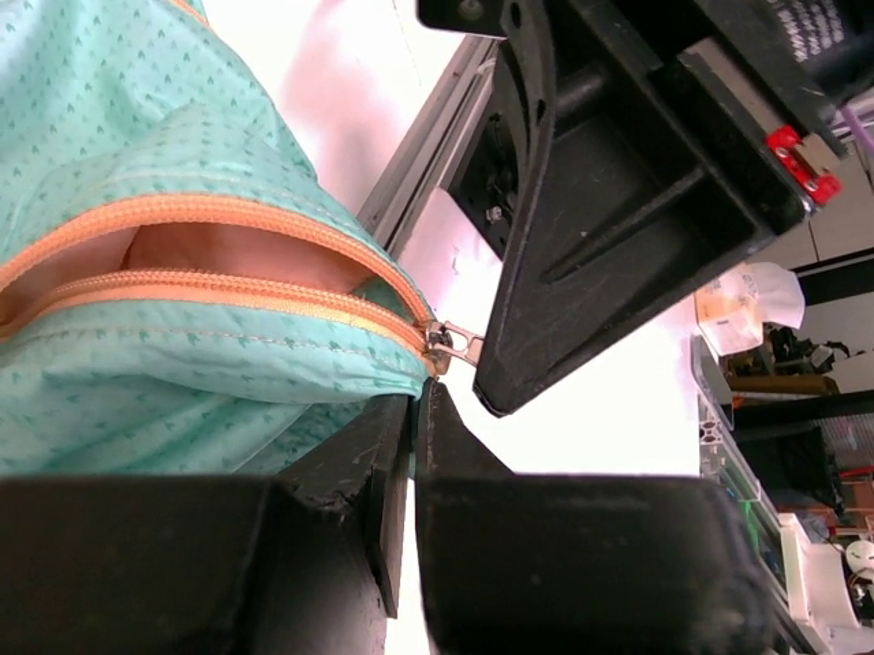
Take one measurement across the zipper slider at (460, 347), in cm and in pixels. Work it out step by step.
Physical size ≈ 1.5 cm
Opposite edges: (428, 347), (482, 347)
Size in pixels = 482 - 428 = 54 px
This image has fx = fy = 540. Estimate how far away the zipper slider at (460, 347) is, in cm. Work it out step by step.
Depth = focal length × physical size / size in pixels = 540 × 1.5 / 54 = 15.0 cm
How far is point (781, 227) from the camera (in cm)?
13.0
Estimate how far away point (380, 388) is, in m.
0.13
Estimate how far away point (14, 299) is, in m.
0.13
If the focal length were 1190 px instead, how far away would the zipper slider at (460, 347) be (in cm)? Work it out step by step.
Depth = focal length × physical size / size in pixels = 1190 × 1.5 / 54 = 33.1 cm
